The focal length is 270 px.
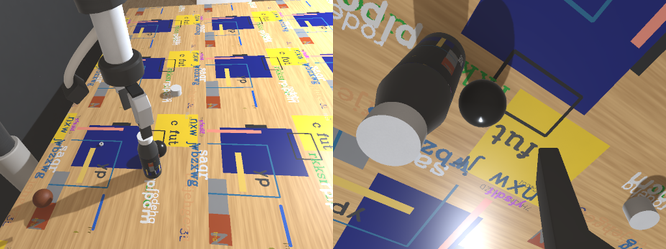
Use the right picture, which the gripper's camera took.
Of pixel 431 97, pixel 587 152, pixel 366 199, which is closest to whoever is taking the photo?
pixel 431 97

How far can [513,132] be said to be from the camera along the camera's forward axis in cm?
28.0

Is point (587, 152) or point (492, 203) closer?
point (587, 152)

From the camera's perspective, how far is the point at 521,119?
27.1cm

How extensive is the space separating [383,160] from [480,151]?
163mm

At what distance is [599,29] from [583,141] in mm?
118

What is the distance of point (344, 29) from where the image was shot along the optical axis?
226 mm

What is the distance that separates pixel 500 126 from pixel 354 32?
15.4cm

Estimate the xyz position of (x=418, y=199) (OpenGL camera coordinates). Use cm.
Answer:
(-10.0, -9.4, -33.5)

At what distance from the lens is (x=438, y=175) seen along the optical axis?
31.3cm

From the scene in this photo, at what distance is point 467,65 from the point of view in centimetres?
24.1

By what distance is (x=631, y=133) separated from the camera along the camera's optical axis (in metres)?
0.28

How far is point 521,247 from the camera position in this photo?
15.19 inches

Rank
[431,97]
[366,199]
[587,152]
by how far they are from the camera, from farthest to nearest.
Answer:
1. [366,199]
2. [587,152]
3. [431,97]

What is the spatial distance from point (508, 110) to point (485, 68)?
0.158 ft

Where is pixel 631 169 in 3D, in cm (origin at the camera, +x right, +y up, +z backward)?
(15.2, -5.2, -30.6)

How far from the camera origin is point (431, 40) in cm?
20.4

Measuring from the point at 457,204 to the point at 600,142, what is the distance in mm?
189

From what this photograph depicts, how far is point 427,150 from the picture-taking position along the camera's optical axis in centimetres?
29.3

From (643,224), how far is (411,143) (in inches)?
12.33

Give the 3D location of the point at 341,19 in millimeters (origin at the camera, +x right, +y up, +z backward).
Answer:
(-130, 87, -221)
